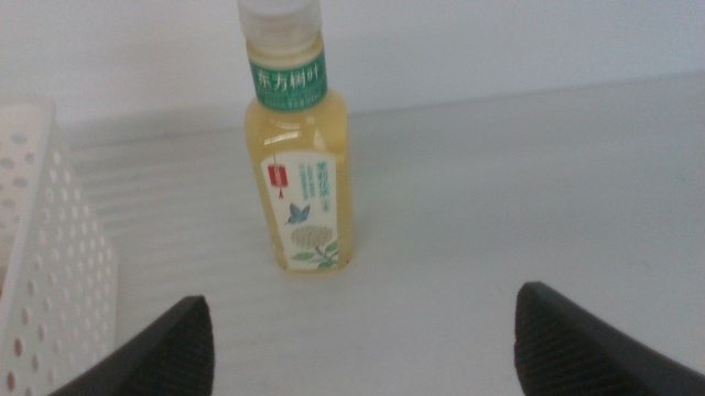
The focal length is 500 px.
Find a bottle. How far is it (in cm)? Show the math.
Position in the image: (297, 111)
Edge pixels: (246, 137), (346, 132)
Span in the image = √((346 - 246)² + (137 - 132)²) = 100 px
Actual span ≈ 5.5 cm
Distance from the camera = focal length · actual span / span in the image = 500 · 5.5 / 100 = 27.5 cm
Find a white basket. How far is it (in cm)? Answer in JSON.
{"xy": [60, 293], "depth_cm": 26.0}
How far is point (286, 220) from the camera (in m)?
0.309
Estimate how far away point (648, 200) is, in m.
0.382
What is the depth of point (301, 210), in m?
0.303
